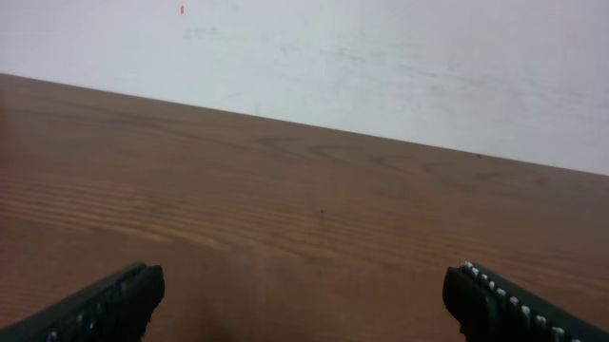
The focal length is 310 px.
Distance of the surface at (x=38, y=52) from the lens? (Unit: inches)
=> Depth: 21.3 inches.
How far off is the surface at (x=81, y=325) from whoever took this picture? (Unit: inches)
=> The depth is 2.5 inches.
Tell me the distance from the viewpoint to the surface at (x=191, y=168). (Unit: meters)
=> The camera is 0.416 meters from the surface at (x=191, y=168).
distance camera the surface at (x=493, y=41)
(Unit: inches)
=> Roughly 21.2 inches.
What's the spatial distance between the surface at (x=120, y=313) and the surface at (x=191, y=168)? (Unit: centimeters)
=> Around 35.9 centimeters.
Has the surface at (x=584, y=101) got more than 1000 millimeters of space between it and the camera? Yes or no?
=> No
